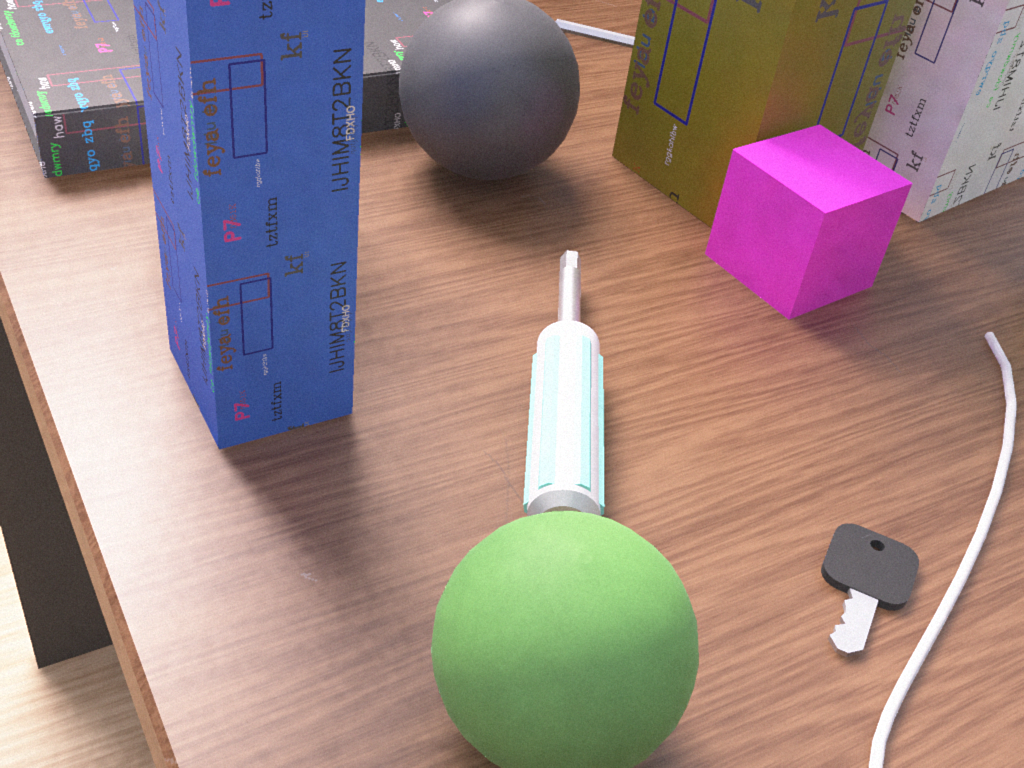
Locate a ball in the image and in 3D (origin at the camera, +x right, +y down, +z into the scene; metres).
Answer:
(489, 87), at (-0.008, -0.101, 0.392)

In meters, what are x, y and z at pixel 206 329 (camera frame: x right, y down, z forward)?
(-0.077, -0.014, 0.292)

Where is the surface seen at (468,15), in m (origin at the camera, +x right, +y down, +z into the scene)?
(-0.015, -0.127, 0.397)

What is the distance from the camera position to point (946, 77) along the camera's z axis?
1.379ft

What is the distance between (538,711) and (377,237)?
0.222 metres

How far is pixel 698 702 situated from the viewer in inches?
10.72

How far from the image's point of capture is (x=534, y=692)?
218 mm

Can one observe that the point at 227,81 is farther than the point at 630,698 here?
Yes

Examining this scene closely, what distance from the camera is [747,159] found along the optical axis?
0.386 meters

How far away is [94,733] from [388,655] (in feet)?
3.146

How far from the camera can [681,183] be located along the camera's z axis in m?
0.435

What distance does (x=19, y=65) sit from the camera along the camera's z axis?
1.359ft

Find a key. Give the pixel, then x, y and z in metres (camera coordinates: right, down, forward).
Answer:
(866, 581), at (0.093, 0.052, 0.303)

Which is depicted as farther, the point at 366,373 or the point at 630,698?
the point at 366,373

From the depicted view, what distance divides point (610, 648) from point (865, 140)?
0.956 feet

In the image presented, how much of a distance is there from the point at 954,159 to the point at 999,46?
0.046 meters

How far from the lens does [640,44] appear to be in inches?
16.87

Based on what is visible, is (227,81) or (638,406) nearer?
(227,81)

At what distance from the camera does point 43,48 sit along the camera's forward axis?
42.6cm
